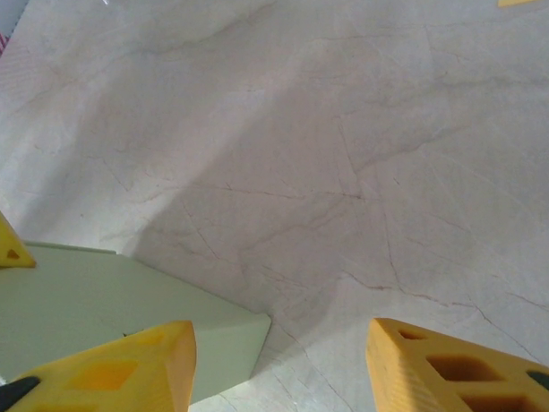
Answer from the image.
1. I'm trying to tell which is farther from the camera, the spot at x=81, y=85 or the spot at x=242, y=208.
Of the two, the spot at x=81, y=85 and the spot at x=242, y=208, the farther is the spot at x=81, y=85.
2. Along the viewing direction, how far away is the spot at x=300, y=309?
The z-distance from the camera to the spot at x=300, y=309 is 210 millimeters.
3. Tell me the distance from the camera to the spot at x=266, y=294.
Looking through the camera, the spot at x=266, y=294 is about 223 millimeters away.
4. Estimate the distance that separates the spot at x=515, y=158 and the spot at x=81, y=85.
The spot at x=515, y=158 and the spot at x=81, y=85 sit about 427 millimeters from each other.
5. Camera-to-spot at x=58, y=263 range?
The z-distance from the camera to the spot at x=58, y=263 is 207 millimeters.
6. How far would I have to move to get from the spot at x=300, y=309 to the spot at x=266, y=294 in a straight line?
The direct distance between the spot at x=300, y=309 and the spot at x=266, y=294 works out to 25 millimeters.
